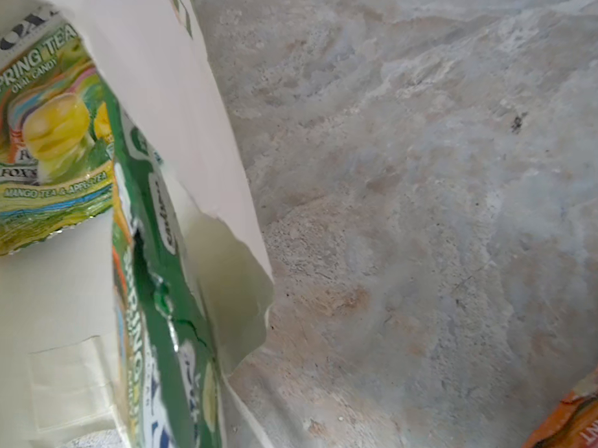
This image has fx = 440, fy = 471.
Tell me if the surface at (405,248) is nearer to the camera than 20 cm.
no
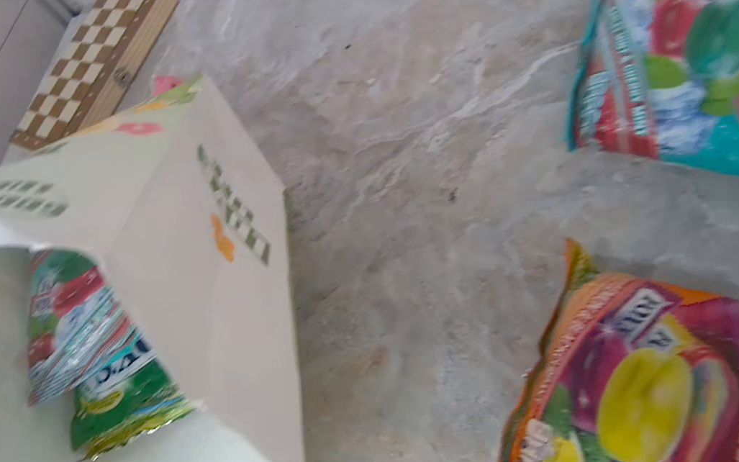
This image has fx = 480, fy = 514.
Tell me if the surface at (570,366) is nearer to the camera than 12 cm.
no
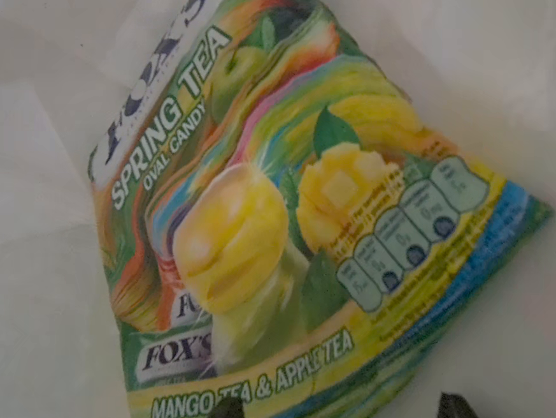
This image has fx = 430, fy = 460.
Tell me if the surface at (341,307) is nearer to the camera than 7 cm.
no
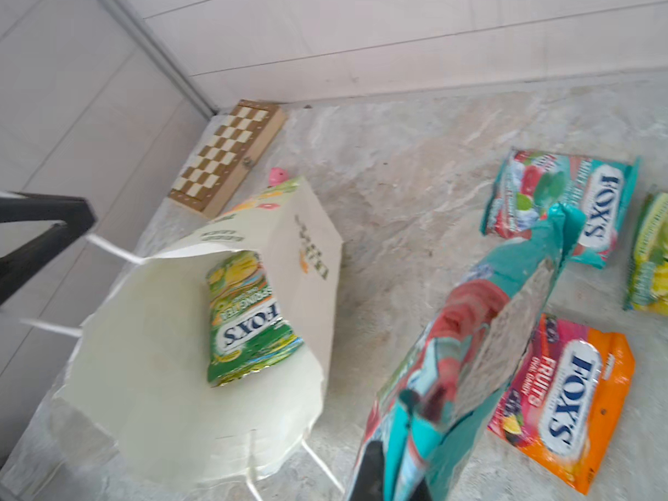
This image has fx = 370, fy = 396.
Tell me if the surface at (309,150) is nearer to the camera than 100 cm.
yes
